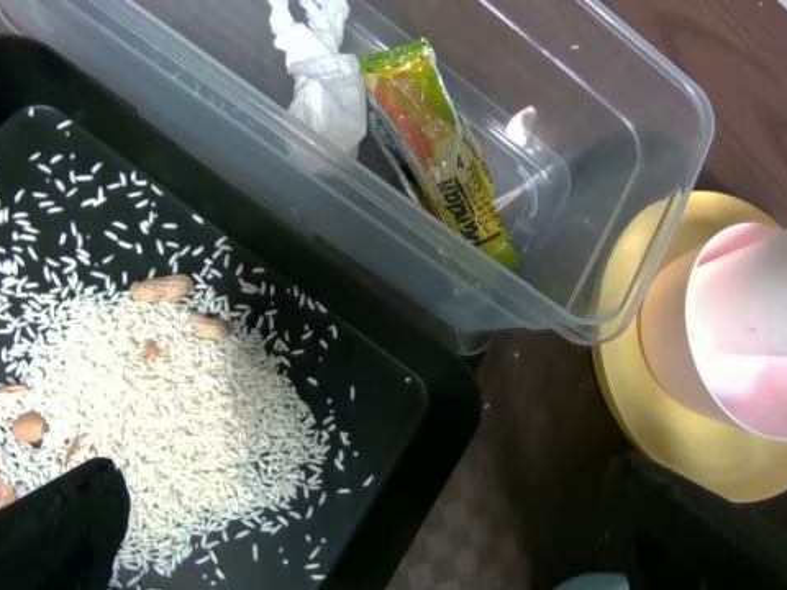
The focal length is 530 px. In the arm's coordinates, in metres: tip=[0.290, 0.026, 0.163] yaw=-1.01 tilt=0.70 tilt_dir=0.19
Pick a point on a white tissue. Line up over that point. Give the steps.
White tissue: at (328, 105)
Going straight down, the gripper lands at: (252, 427)
Gap right in the image ≈ 0.024 m
Gap up in the image ≈ 0.151 m
Image right, in the arm's axes = (cos(yaw), sin(yaw)) = (cos(-1.01), sin(-1.01)) = (0.532, -0.847)
Image up, in the arm's axes = (-sin(yaw), cos(yaw)) = (0.847, 0.532)
Move = gap right · image right + gap up · image up = 0.024 · (0.532, -0.847) + 0.151 · (0.847, 0.532) = (0.141, 0.060) m
Target = tip + move = (0.290, 0.026) + (0.141, 0.060) = (0.431, 0.086) m
Distance to move = √(0.141² + 0.060²) = 0.153 m
Lined up before the move (within 0.02 m)? 0.153 ≥ 0.02, so no
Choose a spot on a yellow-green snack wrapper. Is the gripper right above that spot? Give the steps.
Yellow-green snack wrapper: at (418, 130)
Going straight down, the gripper lands at: (252, 427)
Gap right in the image ≈ 0.075 m
Gap up in the image ≈ 0.152 m
Image right, in the arm's axes = (cos(yaw), sin(yaw)) = (cos(-1.01), sin(-1.01)) = (0.532, -0.847)
Image up, in the arm's axes = (-sin(yaw), cos(yaw)) = (0.847, 0.532)
Move = gap right · image right + gap up · image up = 0.075 · (0.532, -0.847) + 0.152 · (0.847, 0.532) = (0.169, 0.017) m
Target = tip + move = (0.290, 0.026) + (0.169, 0.017) = (0.459, 0.043) m
Distance to move = √(0.169² + 0.017²) = 0.170 m
Lined up (within 0.02 m)? 0.170 ≥ 0.02, so no
